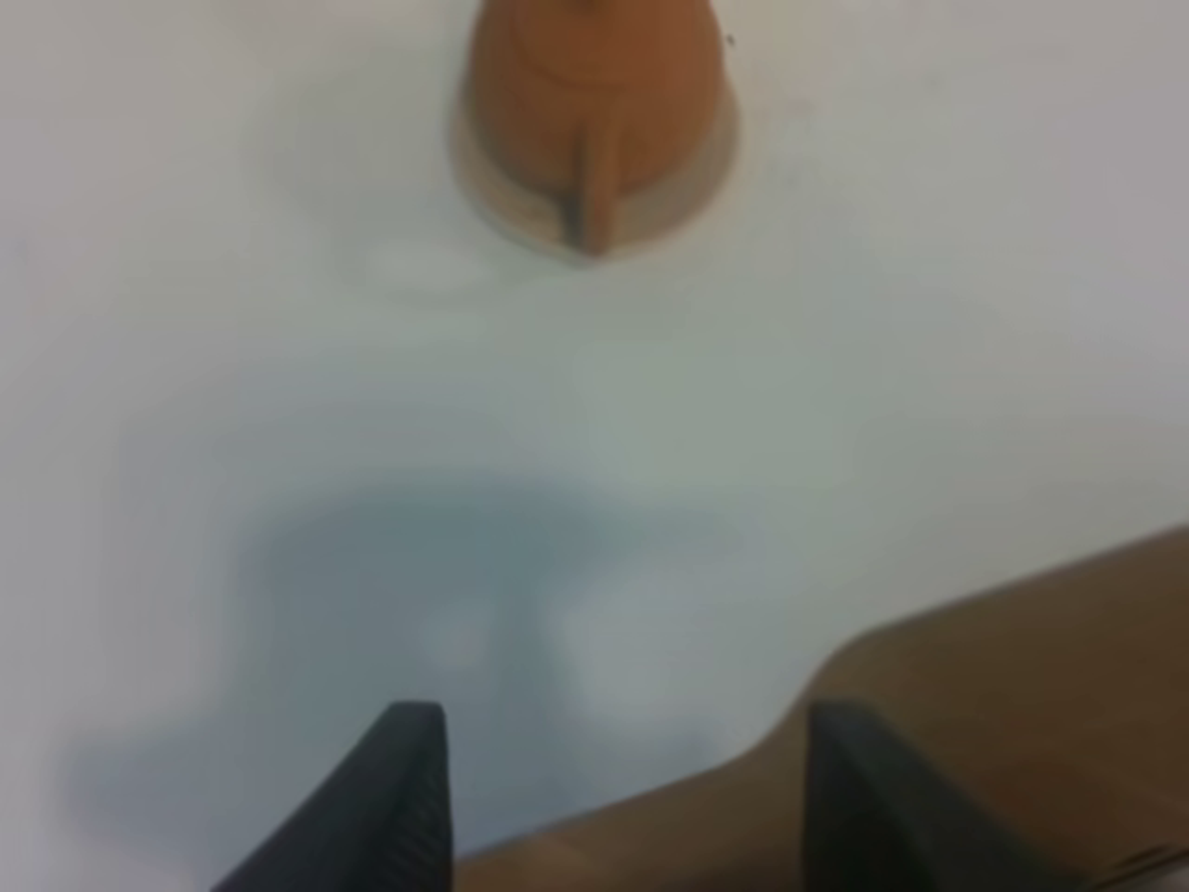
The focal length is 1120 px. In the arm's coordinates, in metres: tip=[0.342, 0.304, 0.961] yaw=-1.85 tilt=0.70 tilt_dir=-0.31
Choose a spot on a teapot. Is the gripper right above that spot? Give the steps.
Teapot: pixel (591, 84)
Spot straight below the gripper: (595, 775)
Error right in the image ~ -0.001 m
Error up in the image ~ 0.205 m
Image right, in the arm's axes = (cos(yaw), sin(yaw)) = (cos(-1.85), sin(-1.85)) = (-0.276, -0.961)
Image up, in the arm's axes = (-sin(yaw), cos(yaw)) = (0.961, -0.276)
Move = error right * image right + error up * image up = -0.001 * (-0.276, -0.961) + 0.205 * (0.961, -0.276) = (0.197, -0.056) m
Goal = tip + move = (0.342, 0.304) + (0.197, -0.056) = (0.539, 0.248) m
Distance to move = sqrt(0.197**2 + (-0.056)**2) = 0.205 m
Lined up (within 0.02 m)? 0.205 >= 0.02, so no
